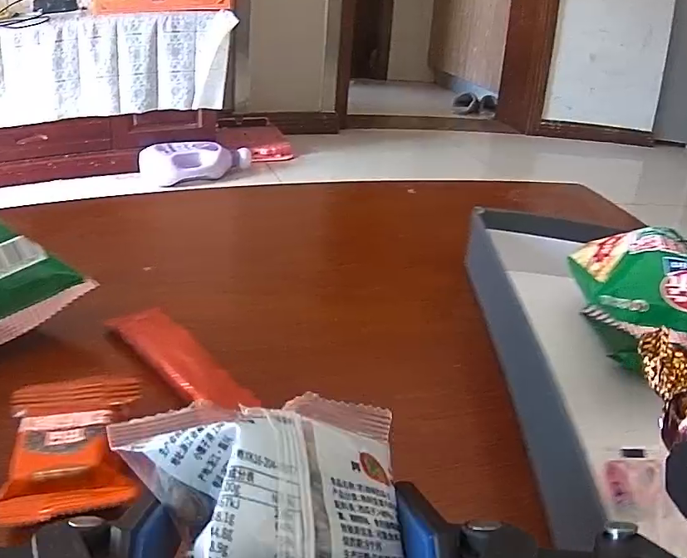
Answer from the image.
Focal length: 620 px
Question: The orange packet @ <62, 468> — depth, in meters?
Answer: 0.199 m

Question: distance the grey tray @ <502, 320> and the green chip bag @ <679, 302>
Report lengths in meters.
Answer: 0.095 m

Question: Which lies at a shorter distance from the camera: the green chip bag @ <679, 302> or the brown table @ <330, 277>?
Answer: the green chip bag

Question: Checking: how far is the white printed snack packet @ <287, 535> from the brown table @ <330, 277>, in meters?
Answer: 0.289 m

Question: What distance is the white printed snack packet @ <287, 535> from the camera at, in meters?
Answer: 0.104 m

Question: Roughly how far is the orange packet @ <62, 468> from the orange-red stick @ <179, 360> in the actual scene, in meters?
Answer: 0.089 m

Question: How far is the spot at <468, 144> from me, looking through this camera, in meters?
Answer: 2.531 m

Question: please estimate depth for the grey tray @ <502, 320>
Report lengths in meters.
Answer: 0.319 m

